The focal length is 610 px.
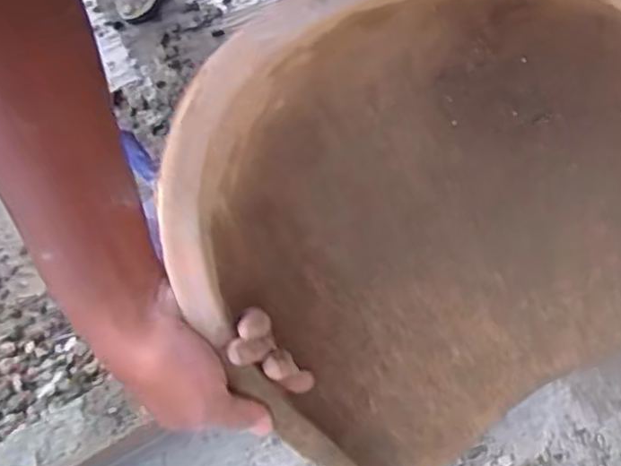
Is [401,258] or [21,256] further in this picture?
[21,256]

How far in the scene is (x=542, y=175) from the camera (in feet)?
1.697

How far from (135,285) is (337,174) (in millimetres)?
187

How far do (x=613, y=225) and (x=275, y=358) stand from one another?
0.319 m

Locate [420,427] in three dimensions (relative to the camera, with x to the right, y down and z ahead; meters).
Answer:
(0.103, 0.176, 0.549)

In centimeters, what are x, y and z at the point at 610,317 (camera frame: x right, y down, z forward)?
(28.9, 8.2, 54.1)

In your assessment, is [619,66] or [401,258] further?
[401,258]

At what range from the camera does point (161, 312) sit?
15.80 inches

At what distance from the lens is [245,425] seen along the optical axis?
0.430m

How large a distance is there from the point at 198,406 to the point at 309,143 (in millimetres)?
209

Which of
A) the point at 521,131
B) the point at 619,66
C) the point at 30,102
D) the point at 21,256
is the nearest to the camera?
the point at 30,102

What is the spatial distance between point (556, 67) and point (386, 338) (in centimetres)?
27.7

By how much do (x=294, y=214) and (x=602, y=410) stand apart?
0.466 metres

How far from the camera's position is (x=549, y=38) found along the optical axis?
45.8 centimetres

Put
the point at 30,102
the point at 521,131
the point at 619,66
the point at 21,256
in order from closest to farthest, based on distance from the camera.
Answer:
the point at 30,102 → the point at 619,66 → the point at 521,131 → the point at 21,256

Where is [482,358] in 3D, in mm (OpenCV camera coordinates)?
(165, 120, 562)

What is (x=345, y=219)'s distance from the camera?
0.526 metres

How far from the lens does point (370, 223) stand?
533 mm

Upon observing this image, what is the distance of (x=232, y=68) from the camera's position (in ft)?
1.197

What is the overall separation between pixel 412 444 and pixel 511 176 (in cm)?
25.8

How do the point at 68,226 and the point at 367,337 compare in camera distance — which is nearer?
the point at 68,226

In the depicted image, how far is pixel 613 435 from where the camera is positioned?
2.220ft

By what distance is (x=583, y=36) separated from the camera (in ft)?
1.470
